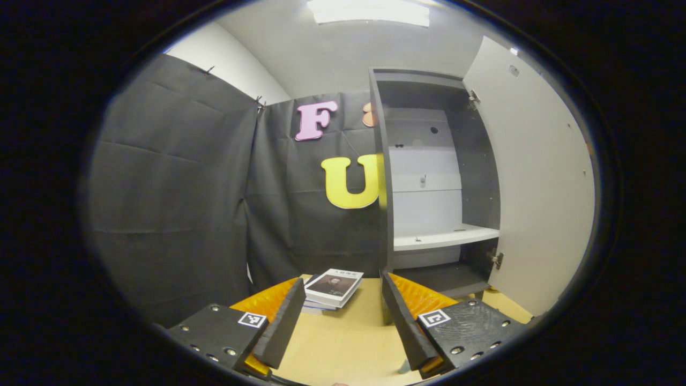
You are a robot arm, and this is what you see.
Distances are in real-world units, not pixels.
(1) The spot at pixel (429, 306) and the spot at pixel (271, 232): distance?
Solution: Measured point to point, the spot at pixel (429, 306) and the spot at pixel (271, 232) are 34.6 in apart.
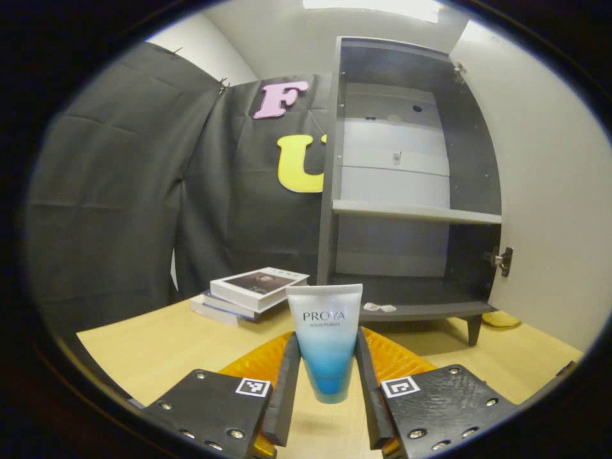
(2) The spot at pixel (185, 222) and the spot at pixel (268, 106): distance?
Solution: Measured point to point, the spot at pixel (185, 222) and the spot at pixel (268, 106) are 25.7 in apart.
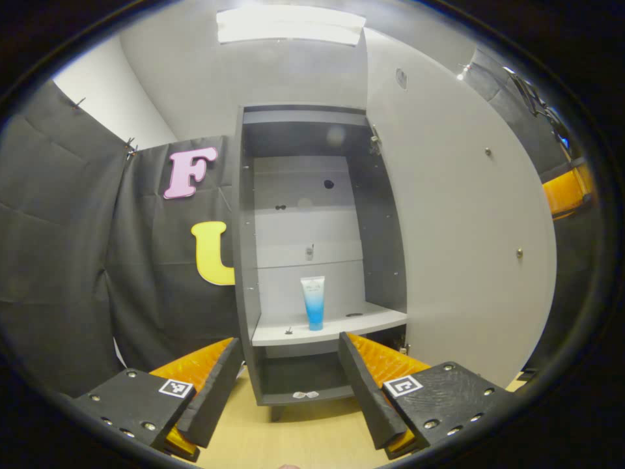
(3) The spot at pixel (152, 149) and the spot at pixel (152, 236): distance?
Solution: Measured point to point, the spot at pixel (152, 149) and the spot at pixel (152, 236) are 26.4 in apart.
